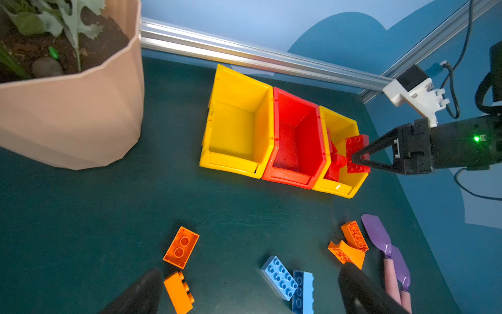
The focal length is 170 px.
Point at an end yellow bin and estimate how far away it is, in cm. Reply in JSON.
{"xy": [238, 141], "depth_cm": 37.9}
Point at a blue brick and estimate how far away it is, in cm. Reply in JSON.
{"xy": [274, 270], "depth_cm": 30.1}
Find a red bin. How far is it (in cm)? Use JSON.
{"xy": [297, 161], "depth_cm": 42.2}
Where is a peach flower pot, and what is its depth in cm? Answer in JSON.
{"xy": [70, 119], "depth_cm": 15.4}
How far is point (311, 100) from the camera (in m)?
0.540
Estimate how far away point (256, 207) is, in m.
0.353
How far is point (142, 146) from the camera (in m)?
0.308
